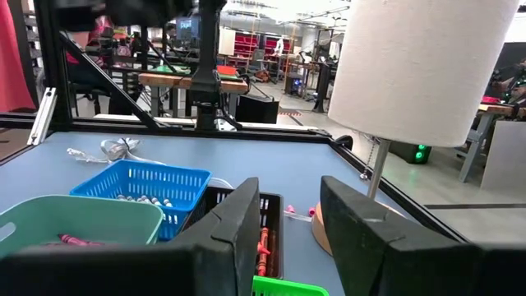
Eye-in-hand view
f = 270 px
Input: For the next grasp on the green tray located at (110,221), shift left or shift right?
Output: left
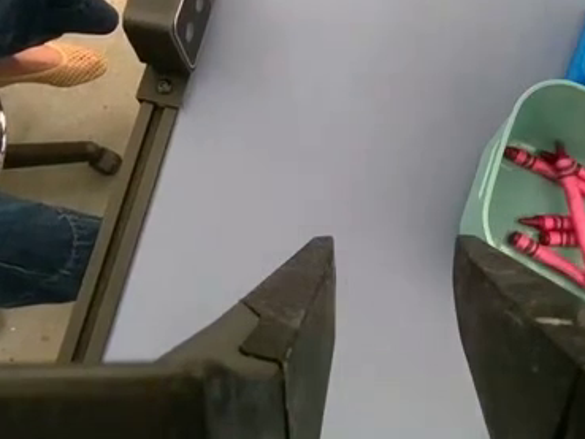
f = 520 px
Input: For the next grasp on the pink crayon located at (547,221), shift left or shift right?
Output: right
